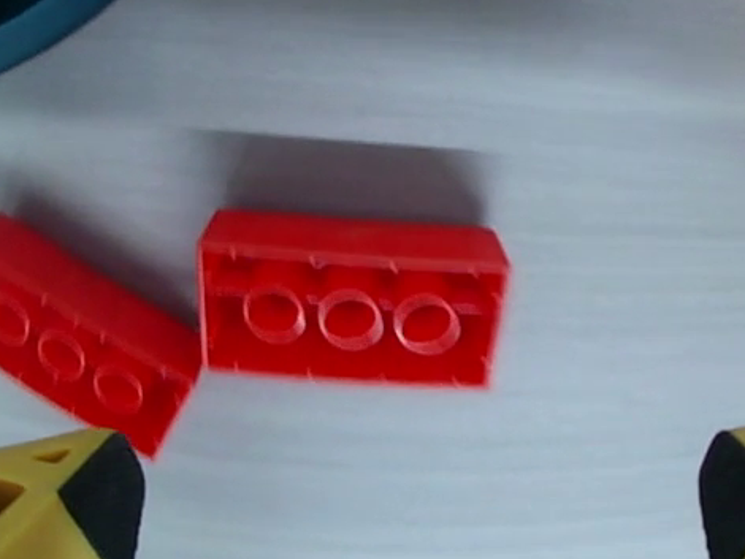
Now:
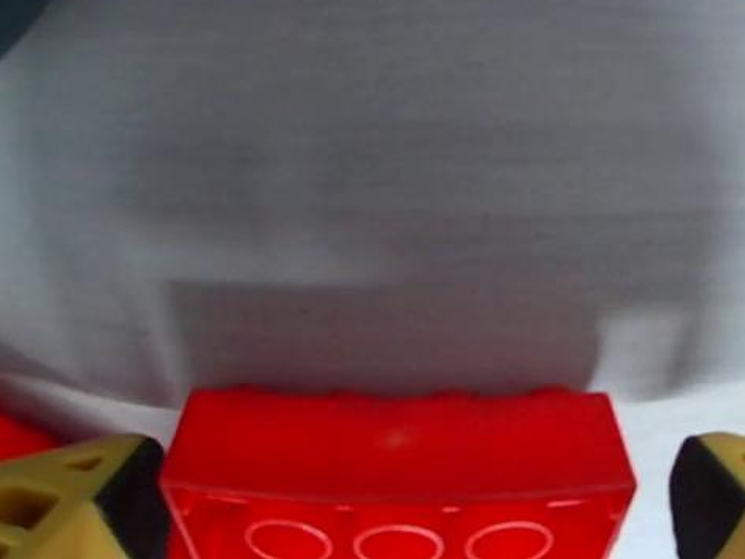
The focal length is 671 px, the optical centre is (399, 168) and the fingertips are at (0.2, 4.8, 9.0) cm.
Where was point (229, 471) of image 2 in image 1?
[243, 233]
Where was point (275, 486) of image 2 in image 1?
[274, 242]
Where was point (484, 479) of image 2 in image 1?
[411, 251]
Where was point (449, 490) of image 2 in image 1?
[388, 254]
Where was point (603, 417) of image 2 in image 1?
[488, 240]
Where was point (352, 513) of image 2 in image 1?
[322, 272]
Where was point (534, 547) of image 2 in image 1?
[444, 330]
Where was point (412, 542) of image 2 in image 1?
[360, 316]
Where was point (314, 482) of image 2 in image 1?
[300, 243]
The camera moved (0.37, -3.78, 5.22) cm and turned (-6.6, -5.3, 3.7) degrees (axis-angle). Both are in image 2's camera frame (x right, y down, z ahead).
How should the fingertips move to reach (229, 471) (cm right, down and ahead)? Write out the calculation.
Same point in image 1: (243, 233)
Lens distortion: too large to triangulate
Depth by eye ~ 7.7 cm
Right of the camera ~ -2.2 cm
Down from the camera ~ 3.9 cm
From the fingertips = (right, down, depth) - fingertips = (-2.2, 3.9, 7.7) - (0.2, 4.8, 9.0) = (-2.4, -0.9, -1.3) cm
Between the fingers? maybe
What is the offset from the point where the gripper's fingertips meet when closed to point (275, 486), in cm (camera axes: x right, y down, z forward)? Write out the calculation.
Same point in image 1: (274, 242)
Lens distortion: too large to triangulate
Depth by eye ~ 7.5 cm
Right of the camera ~ -1.6 cm
Down from the camera ~ 4.0 cm
From the fingertips = (right, down, depth) - fingertips = (-1.6, 4.0, 7.5) - (0.2, 4.8, 9.0) = (-1.8, -0.8, -1.5) cm
Between the fingers? maybe
